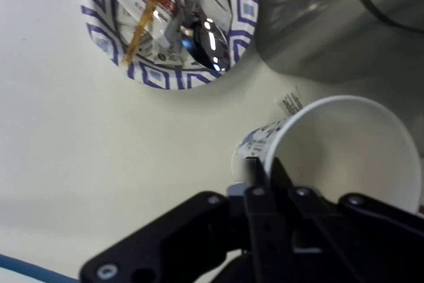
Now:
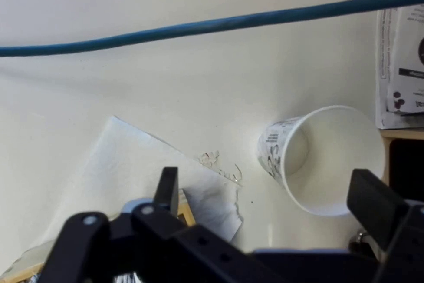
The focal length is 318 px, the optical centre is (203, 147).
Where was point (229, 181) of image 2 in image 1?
out of view
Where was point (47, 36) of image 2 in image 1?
out of view
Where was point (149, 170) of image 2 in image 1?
out of view
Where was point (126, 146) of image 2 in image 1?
out of view
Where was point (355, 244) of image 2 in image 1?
out of view
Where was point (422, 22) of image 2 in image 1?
hidden
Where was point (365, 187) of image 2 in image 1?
on the gripper
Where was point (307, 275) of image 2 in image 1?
on the gripper
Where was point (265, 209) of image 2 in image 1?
out of view
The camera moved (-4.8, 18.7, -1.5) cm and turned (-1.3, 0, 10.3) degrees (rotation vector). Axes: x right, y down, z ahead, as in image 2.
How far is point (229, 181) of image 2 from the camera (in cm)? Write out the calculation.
Same point in image 1: out of view, so can't triangulate
Depth ≈ 36.1 cm
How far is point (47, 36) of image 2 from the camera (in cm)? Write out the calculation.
Same point in image 1: out of view, so can't triangulate
Depth ≈ 31.7 cm
